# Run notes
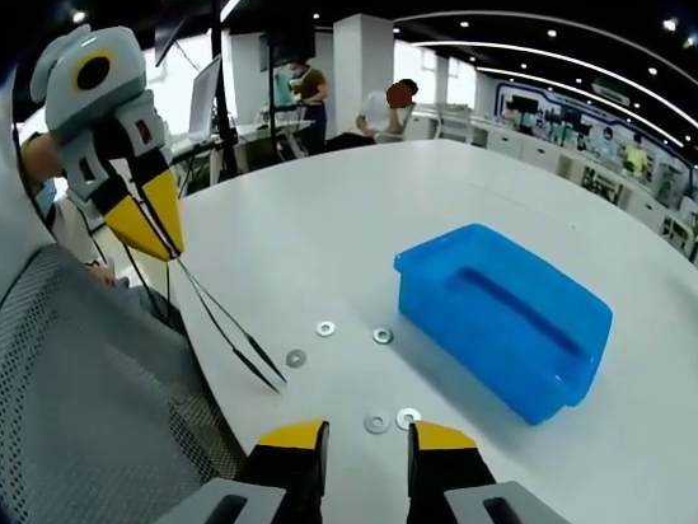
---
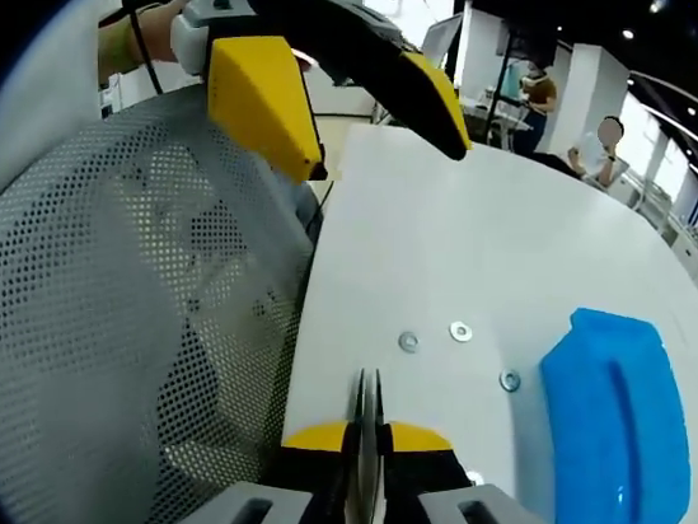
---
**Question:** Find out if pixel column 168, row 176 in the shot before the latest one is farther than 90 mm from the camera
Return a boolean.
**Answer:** True

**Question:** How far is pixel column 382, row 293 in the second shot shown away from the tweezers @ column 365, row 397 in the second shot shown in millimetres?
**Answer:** About 76 mm apart.

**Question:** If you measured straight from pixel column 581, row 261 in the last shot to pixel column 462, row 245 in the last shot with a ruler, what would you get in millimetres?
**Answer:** Somewhere around 180 mm.

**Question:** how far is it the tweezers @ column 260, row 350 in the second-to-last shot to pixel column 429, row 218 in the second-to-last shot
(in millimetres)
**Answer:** Straight line: 295 mm.

